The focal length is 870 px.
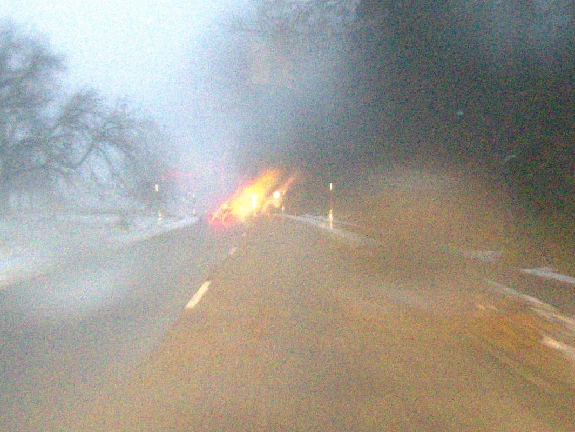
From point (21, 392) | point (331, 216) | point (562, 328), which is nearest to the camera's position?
point (21, 392)

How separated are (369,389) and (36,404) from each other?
2639mm

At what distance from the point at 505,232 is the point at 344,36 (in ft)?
26.5

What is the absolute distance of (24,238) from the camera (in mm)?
28518

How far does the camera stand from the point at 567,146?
21.6 meters

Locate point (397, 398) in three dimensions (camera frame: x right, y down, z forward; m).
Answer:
(0.88, 1.38, 7.00)

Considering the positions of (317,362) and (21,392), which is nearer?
(21,392)

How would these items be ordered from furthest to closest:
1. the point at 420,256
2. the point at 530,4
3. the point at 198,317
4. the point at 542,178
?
the point at 530,4
the point at 420,256
the point at 542,178
the point at 198,317

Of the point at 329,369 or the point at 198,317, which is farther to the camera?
the point at 198,317

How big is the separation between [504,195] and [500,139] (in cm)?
235

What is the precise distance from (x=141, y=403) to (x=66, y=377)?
1.20 metres

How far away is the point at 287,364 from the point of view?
8.26 m

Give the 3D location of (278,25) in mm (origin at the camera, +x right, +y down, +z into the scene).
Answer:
(-375, -7358, 35103)

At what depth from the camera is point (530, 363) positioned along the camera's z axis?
28.3 ft

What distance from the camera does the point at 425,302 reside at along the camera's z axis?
44.5 ft

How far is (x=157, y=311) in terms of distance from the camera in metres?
12.0

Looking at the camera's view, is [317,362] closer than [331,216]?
Yes

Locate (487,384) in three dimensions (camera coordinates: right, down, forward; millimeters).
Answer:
(1723, 1379, 7525)

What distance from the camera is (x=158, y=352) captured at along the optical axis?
349 inches

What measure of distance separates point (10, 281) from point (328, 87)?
14.9 metres

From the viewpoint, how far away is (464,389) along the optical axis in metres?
7.34

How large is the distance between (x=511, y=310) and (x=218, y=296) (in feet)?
15.5

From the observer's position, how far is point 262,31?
34.6 metres
